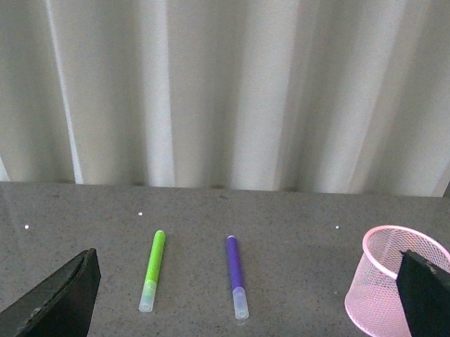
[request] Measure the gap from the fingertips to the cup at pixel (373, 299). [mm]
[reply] Roughly 345 mm.
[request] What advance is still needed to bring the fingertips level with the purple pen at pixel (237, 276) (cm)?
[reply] Roughly 27.3 cm.
